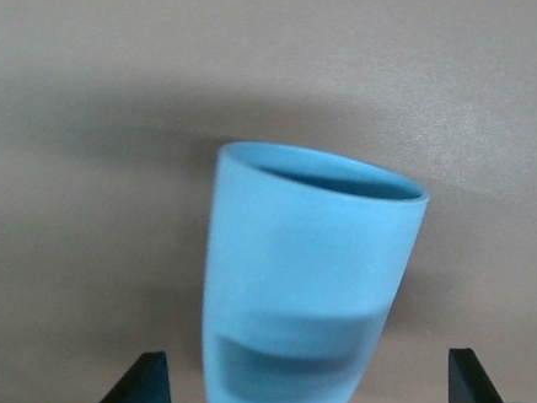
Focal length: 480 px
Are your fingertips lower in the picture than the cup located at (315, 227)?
yes

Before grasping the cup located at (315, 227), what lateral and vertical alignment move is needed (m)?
right 0.003m / up 0.049m

